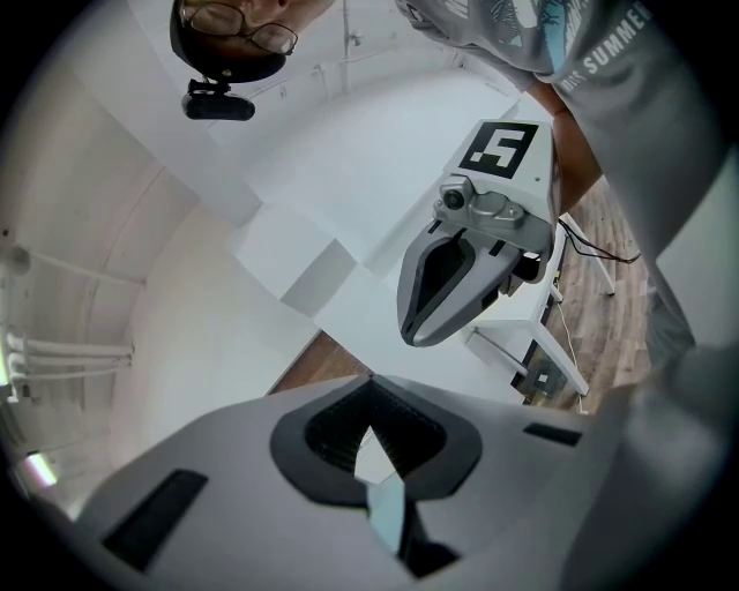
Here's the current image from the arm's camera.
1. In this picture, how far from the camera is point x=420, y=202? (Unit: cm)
106.4 cm
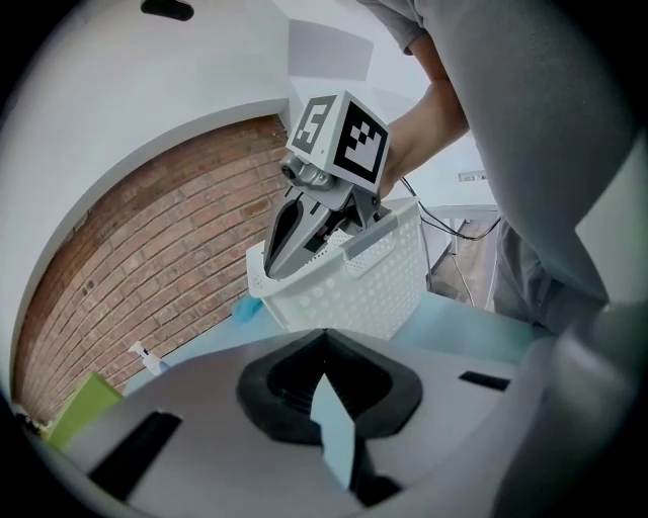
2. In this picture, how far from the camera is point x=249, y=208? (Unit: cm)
52.7 cm
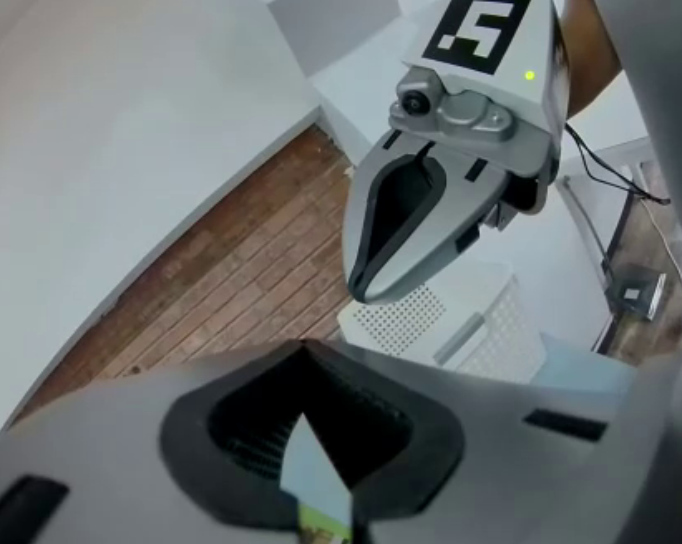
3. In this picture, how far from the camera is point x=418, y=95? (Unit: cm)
11.6 cm
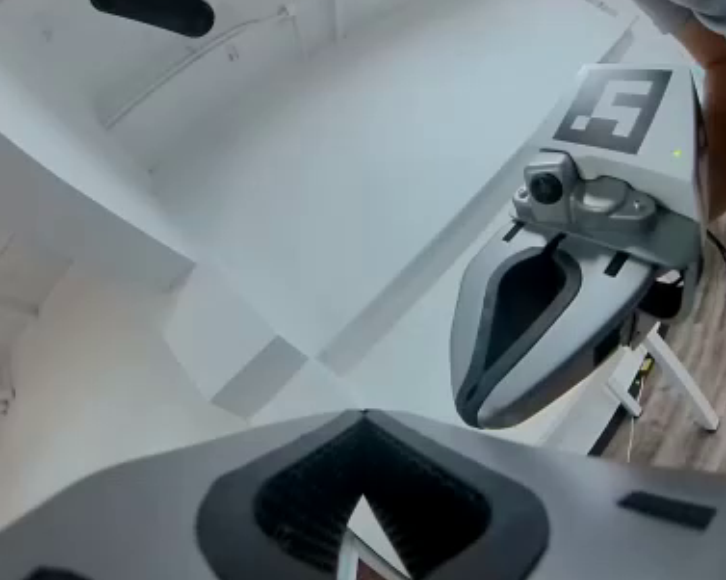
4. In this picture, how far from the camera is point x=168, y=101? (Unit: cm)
133.2 cm
